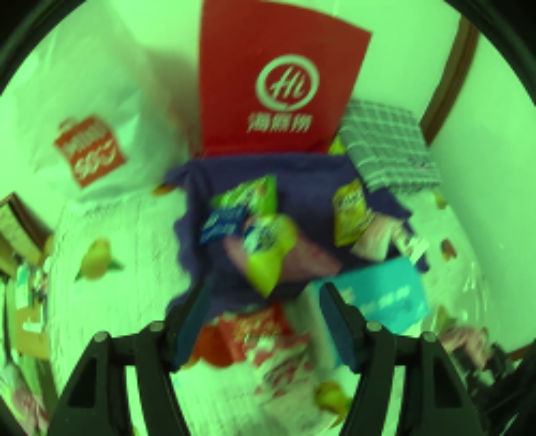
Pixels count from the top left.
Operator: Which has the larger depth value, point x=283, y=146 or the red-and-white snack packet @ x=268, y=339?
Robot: point x=283, y=146
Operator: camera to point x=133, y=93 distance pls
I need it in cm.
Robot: 14.5
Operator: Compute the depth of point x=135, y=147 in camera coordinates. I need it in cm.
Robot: 19.9
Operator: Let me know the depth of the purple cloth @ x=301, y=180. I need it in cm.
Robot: 33.4
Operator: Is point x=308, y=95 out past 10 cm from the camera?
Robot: yes
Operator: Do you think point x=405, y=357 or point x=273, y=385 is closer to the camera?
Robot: point x=405, y=357
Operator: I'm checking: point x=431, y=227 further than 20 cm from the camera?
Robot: yes
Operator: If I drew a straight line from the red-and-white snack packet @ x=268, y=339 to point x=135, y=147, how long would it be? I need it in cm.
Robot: 26.3
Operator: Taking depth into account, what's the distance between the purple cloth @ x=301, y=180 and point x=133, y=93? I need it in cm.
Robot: 28.2
